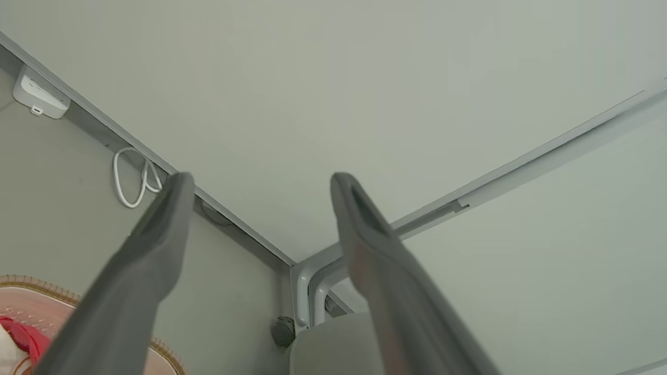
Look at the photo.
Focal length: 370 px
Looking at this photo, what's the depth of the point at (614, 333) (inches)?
51.0
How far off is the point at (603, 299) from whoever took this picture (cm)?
116.5
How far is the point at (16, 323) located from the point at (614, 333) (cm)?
155.8
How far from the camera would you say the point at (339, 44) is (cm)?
61.2
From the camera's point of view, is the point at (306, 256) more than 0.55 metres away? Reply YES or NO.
YES
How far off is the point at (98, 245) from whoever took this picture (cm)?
59.4
